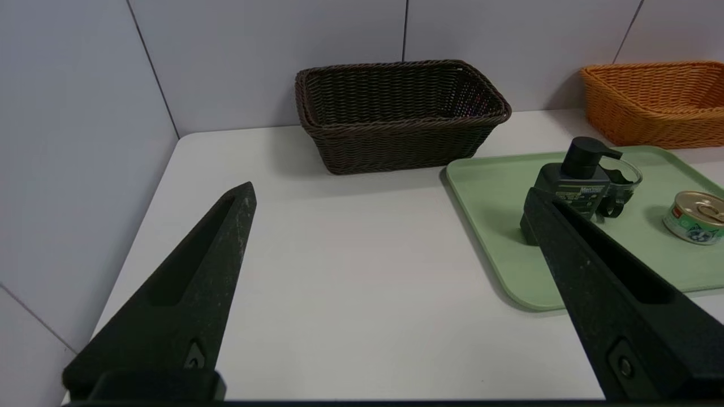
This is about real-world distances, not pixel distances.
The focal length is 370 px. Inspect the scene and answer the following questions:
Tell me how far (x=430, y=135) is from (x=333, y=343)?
30.4 cm

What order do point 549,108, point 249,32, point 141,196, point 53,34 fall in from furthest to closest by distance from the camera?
point 549,108 > point 249,32 > point 141,196 > point 53,34

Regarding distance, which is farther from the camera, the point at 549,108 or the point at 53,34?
the point at 549,108

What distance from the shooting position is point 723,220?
0.428m

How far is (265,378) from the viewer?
32.9 cm

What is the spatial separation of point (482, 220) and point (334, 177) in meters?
0.222

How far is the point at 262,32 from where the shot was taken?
56.3 centimetres

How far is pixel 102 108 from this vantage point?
1.408 ft

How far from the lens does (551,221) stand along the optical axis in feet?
0.343

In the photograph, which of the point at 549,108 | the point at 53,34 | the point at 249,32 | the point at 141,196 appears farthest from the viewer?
the point at 549,108

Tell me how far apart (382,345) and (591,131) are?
570 millimetres

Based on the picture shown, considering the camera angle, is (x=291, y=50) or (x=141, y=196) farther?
(x=291, y=50)

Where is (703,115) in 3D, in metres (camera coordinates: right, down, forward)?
(0.502, -0.133, 0.530)

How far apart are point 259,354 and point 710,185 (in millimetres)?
656

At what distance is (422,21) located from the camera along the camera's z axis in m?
0.581

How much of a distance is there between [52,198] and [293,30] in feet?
1.305

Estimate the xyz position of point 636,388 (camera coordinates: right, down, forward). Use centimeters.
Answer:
(5.5, 3.7, 7.2)

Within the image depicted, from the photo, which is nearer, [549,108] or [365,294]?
[365,294]

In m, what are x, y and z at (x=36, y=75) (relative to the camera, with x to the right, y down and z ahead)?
(-0.296, -0.119, 0.329)

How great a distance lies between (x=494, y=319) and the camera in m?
0.372

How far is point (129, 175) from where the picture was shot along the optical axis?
48.0 cm

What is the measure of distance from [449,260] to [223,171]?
0.366 metres

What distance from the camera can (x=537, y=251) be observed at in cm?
43.8
